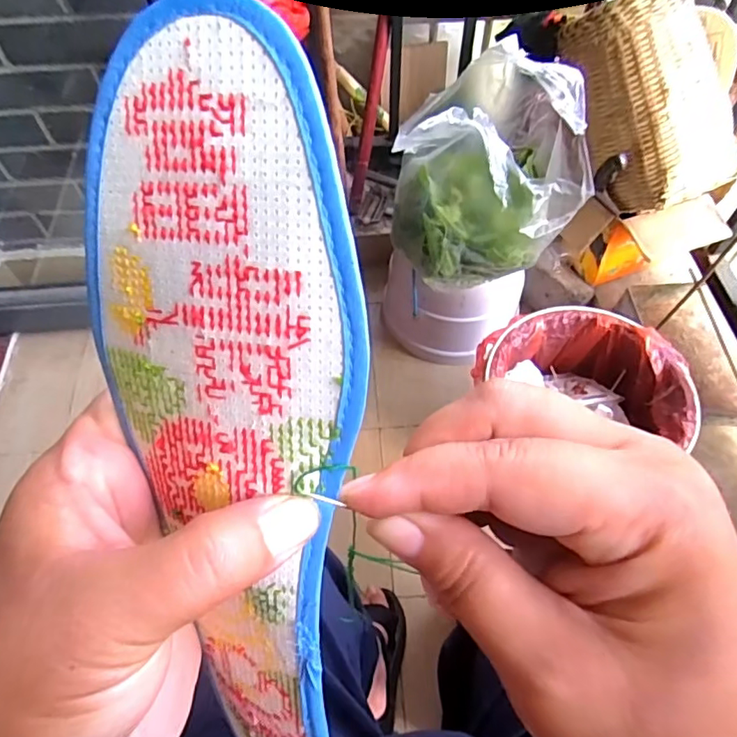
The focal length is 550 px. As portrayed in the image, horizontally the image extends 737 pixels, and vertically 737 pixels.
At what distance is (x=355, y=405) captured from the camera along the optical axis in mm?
130

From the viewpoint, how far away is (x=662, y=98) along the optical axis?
81.1cm

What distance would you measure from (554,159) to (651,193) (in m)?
0.19

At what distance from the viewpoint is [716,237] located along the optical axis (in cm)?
95.7

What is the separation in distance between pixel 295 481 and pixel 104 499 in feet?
0.19

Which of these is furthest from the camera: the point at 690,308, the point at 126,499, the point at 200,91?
the point at 690,308

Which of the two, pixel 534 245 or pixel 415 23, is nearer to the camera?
pixel 534 245

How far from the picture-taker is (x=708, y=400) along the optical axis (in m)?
0.99

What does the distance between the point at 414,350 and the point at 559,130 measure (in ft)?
1.68

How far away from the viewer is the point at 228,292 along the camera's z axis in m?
0.13

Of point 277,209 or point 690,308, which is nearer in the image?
point 277,209

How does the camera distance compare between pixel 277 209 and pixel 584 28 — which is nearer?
pixel 277 209

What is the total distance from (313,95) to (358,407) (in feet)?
0.22

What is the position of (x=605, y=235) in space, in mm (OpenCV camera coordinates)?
(431, -241, 997)

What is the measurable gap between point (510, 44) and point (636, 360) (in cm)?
50.3

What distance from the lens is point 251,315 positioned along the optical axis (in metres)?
0.13

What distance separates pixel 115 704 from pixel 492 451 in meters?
0.10

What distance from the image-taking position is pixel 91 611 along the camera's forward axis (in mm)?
119

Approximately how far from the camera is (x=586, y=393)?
34.26 inches

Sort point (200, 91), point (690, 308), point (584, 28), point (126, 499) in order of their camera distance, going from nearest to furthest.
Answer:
point (200, 91), point (126, 499), point (584, 28), point (690, 308)

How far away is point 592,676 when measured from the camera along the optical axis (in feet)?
0.40

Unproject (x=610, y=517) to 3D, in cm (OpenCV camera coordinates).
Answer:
(5.3, 3.3, 12.1)

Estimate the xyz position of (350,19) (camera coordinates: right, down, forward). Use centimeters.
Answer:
(-3.8, -75.4, 118.6)
